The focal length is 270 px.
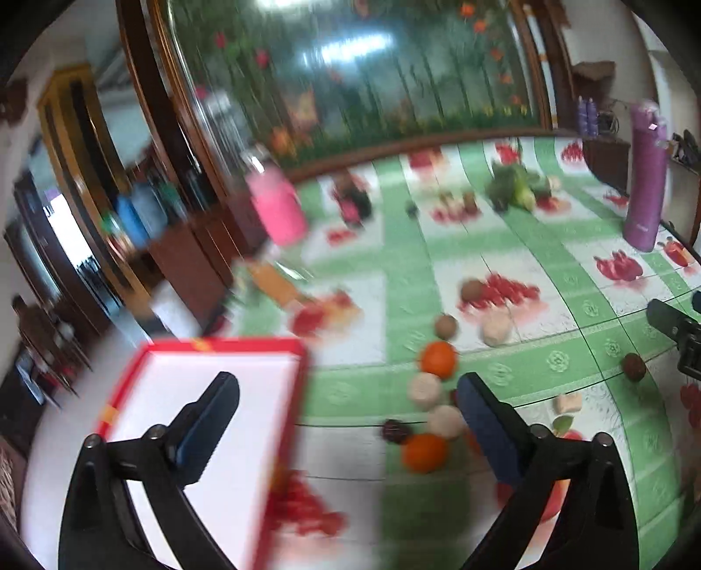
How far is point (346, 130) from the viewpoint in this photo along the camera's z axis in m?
1.146

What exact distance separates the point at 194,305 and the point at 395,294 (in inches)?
65.99

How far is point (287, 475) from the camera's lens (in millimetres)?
173

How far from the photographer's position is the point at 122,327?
2.313 m

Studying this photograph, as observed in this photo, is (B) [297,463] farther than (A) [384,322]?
No

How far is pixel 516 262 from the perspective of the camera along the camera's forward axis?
0.913 ft

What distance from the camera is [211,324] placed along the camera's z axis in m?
0.363

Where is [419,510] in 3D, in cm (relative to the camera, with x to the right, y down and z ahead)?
(4.6, 13.8, 13.0)

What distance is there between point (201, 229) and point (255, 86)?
2.653 feet

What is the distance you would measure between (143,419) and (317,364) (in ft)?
0.757

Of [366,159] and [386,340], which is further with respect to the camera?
[366,159]

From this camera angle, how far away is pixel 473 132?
40.98 inches

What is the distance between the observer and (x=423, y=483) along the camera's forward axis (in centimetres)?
14.4

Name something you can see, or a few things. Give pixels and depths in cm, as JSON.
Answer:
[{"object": "red-rimmed white box", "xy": [252, 409], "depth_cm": 22.4}, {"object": "pink container", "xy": [278, 206], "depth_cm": 45.0}]

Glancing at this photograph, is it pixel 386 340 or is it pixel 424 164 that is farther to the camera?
pixel 424 164

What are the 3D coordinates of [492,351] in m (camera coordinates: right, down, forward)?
(0.125, 0.048, 0.207)

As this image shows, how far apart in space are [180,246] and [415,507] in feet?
5.180

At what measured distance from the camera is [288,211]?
465 millimetres
